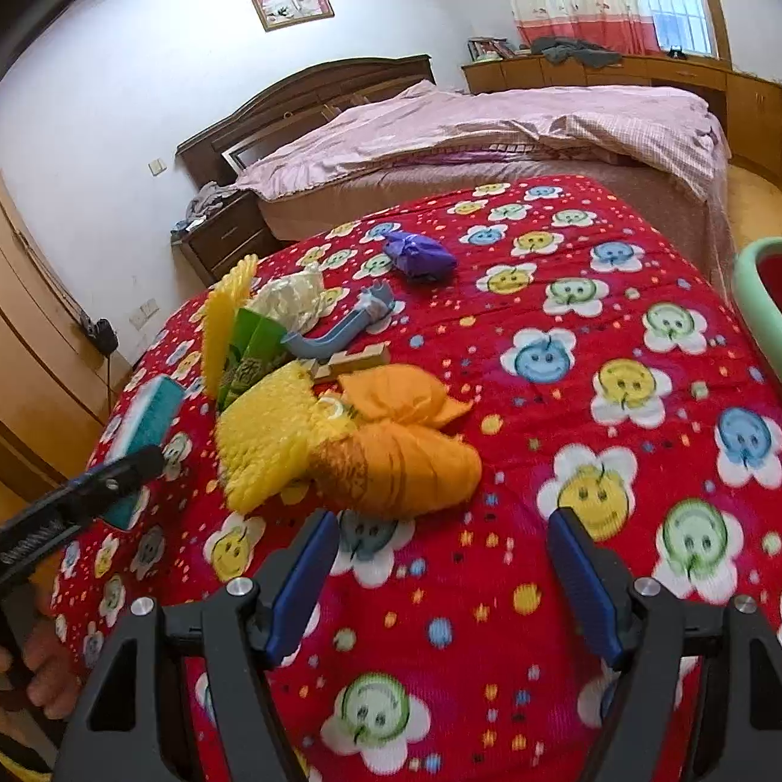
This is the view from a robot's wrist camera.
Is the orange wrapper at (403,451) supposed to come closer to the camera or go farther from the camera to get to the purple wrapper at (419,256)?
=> Farther
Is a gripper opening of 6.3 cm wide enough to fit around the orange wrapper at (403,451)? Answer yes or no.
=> Yes
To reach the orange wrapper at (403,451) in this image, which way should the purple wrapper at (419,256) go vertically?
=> Down
